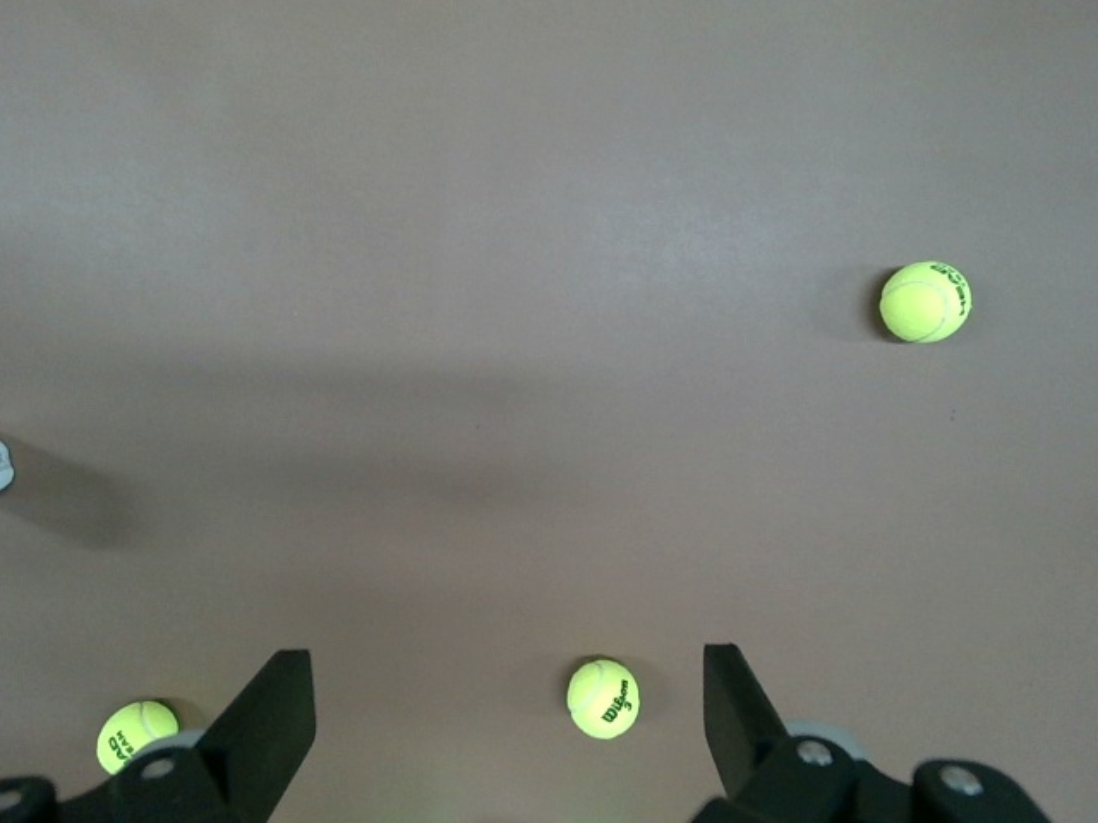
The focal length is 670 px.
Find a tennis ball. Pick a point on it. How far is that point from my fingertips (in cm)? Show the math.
Where the fingertips would meet: at (509, 655), depth ≈ 16.4 cm
Tennis ball: at (929, 295), depth ≈ 53.0 cm
Ahead = object depth - fingertip depth = 53.0 - 16.4 = 36.6 cm
Right of the fingertips ≈ 31.3 cm
Down from the fingertips ≈ -15.5 cm
Straight-line distance = √(ahead² + right² + down²) = √(36.6² + 31.3² + (-15.5)²) = 50.6 cm
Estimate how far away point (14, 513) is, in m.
0.646
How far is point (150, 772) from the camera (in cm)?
10.2
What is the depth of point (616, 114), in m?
0.562
